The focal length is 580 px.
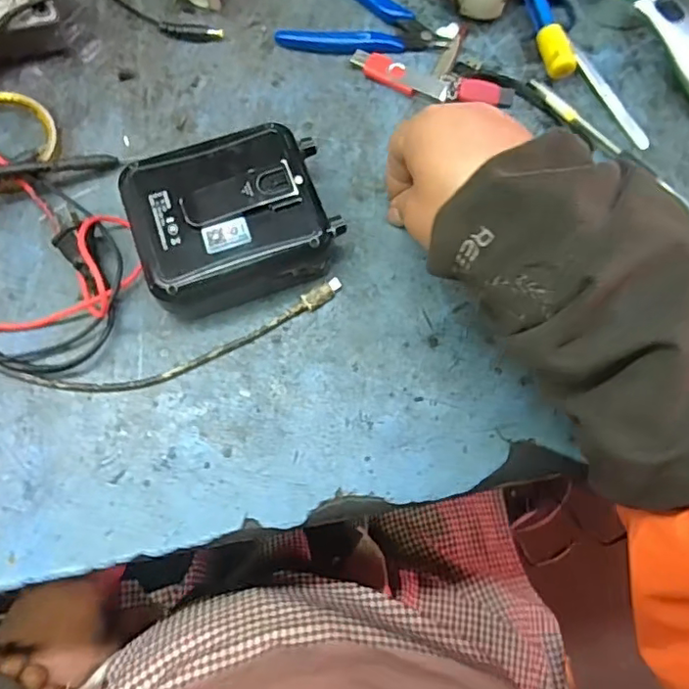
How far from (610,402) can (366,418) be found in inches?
5.49

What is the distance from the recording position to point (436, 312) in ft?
1.21

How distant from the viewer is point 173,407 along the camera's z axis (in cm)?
34.9

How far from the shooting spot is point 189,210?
0.33 m

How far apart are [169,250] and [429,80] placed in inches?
8.74

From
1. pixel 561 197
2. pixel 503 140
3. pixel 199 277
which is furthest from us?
pixel 199 277

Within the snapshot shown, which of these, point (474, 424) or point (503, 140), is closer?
point (503, 140)

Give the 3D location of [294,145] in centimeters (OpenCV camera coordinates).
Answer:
(-3.1, -12.3, 35.5)

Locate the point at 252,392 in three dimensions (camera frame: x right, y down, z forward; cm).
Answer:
(-5.5, 2.9, 35.2)

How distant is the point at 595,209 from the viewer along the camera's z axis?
24.7cm

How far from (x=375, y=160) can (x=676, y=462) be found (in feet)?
0.86

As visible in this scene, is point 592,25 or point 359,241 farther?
point 592,25

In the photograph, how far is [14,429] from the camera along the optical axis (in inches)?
13.59

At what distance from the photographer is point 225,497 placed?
336 millimetres

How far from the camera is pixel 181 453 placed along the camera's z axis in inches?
13.47

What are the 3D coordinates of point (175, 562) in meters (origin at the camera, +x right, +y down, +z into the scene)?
(-0.162, 0.209, 0.580)

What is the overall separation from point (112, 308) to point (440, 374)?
20.5cm

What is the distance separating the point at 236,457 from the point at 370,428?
0.08m

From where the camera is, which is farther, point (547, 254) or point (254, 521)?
point (254, 521)

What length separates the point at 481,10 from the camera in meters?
0.40

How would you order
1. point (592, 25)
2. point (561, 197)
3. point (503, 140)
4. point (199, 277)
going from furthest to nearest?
point (592, 25) → point (199, 277) → point (503, 140) → point (561, 197)

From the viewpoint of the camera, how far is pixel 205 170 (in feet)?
1.11

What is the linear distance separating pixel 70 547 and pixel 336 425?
0.517 ft
